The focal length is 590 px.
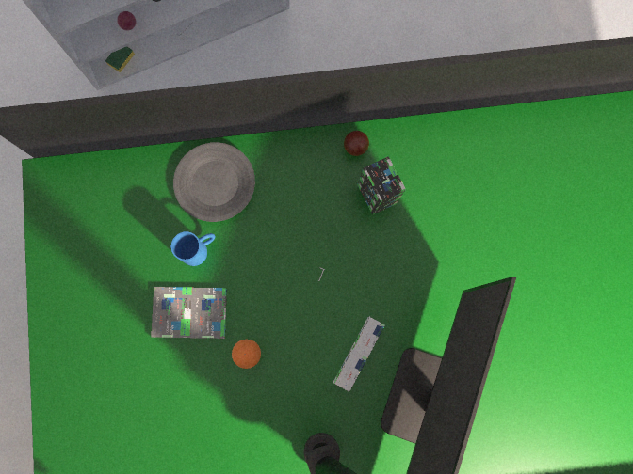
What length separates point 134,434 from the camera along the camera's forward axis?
4.819ft

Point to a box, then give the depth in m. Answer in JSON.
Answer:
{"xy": [359, 354], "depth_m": 1.479}

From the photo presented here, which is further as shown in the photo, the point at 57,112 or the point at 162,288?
the point at 162,288

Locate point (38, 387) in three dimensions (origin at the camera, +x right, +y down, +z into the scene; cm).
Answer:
(-70.6, 38.4, 148.1)

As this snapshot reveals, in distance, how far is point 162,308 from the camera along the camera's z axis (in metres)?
1.507

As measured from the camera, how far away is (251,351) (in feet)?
4.752

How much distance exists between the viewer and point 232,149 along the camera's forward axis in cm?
157.8

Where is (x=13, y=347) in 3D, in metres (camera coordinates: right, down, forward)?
(-1.138, 0.416, 2.188)

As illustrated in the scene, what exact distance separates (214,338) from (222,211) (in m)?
0.330

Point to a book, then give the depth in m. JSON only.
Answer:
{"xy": [188, 312], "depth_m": 1.507}

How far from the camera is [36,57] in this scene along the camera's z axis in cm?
238.0

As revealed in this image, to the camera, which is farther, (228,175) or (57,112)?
(228,175)

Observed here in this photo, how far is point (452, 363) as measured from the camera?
52.51 inches

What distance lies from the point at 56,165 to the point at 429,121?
39.95 inches

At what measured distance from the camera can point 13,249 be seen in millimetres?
2248

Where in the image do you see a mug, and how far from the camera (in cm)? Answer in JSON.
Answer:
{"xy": [189, 247], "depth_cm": 154.6}

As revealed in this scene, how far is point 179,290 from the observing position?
151.6cm

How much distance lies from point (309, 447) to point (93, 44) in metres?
1.622

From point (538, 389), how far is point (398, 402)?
0.352 metres

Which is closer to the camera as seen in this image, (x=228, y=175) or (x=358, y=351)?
(x=358, y=351)
